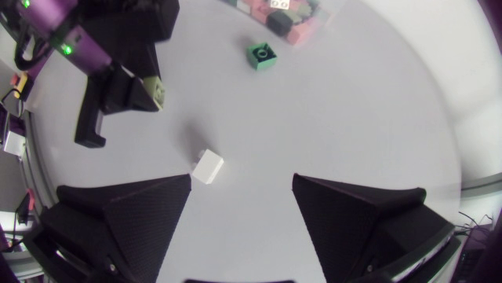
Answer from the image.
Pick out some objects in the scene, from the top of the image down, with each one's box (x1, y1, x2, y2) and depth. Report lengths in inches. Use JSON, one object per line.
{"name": "pink toy brick", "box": [251, 3, 275, 24], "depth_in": 9.8}
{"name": "green toy brick", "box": [296, 3, 312, 18], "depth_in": 9.7}
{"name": "green toy brick", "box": [282, 10, 302, 24], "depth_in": 9.3}
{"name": "black toy brick", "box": [267, 11, 293, 36], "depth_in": 9.2}
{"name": "pink toy brick", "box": [305, 17, 322, 32], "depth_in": 9.4}
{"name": "pink toy brick", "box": [287, 23, 312, 45], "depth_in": 9.1}
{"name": "green toy brick", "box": [246, 42, 277, 70], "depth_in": 8.9}
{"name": "green toy brick", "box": [143, 76, 166, 110], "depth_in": 7.3}
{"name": "white toy brick", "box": [192, 149, 224, 185], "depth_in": 7.0}

